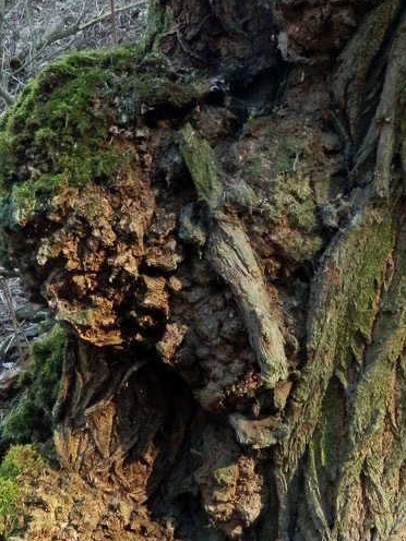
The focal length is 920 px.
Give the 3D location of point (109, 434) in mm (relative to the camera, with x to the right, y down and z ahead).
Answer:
(-304, 540, 3043)

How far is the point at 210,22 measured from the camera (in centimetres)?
312

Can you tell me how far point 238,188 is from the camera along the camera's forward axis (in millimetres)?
2815

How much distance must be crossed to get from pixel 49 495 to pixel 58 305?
23.8 inches

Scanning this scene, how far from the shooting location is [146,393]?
3094mm

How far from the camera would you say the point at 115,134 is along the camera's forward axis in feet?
9.37

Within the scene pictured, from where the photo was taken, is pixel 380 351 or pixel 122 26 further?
pixel 122 26

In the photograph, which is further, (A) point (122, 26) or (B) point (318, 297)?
(A) point (122, 26)

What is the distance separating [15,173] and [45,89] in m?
0.29

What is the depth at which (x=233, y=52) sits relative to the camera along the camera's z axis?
311 centimetres

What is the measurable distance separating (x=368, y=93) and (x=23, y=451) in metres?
1.59

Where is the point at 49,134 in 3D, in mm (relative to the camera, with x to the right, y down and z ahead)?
(-455, -405, 2833)

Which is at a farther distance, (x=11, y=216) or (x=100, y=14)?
(x=100, y=14)

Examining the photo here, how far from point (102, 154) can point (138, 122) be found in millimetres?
155

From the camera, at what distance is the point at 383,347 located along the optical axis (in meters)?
2.80

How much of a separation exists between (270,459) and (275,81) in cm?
125

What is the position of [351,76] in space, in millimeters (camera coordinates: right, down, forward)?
(462, -598, 2852)

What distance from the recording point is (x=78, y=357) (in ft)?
9.90

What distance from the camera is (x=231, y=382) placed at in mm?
2807

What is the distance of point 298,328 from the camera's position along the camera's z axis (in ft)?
9.26

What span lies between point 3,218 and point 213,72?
85 cm
